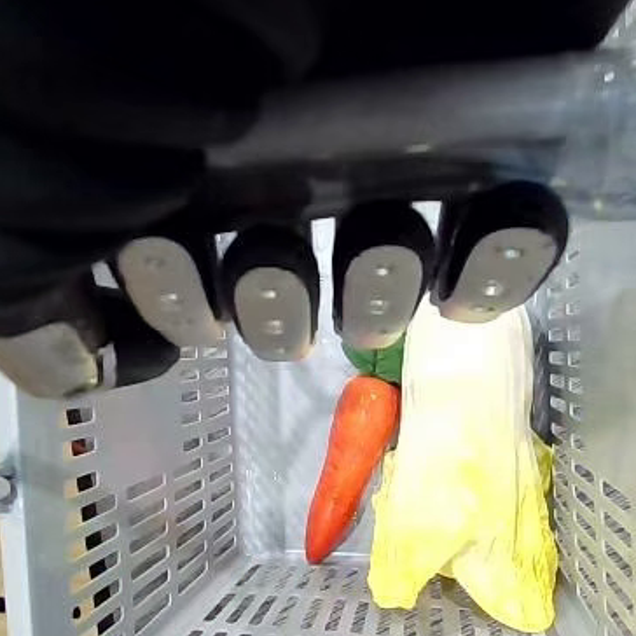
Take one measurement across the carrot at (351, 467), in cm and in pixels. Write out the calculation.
Physical size ≈ 12.0 cm
Edges: (326, 556), (376, 380)
Apparent size = sqrt((376 - 326)^2 + (556 - 380)^2) = 183 px
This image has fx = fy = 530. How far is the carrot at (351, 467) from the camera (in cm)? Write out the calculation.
Depth = focal length * physical size / apparent size = 530 * 12.0 / 183 = 34.8 cm
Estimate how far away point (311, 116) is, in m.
0.067
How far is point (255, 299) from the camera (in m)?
0.085
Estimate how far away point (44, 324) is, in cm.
8.0
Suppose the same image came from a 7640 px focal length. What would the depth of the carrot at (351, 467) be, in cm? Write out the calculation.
Depth = focal length * physical size / apparent size = 7640 * 12.0 / 183 = 501.0 cm
